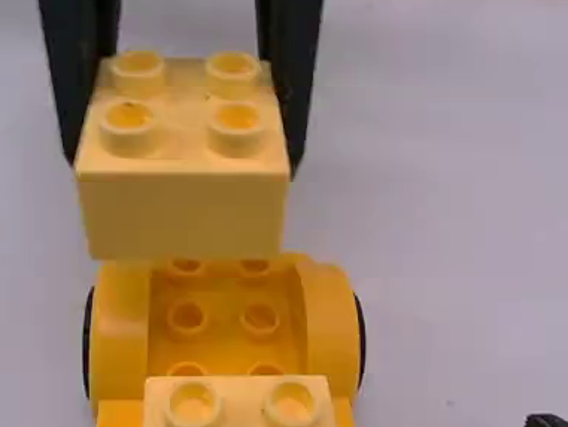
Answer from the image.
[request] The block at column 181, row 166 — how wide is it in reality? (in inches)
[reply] Best guess: 1.3 in.
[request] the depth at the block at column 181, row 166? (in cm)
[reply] About 8.7 cm.
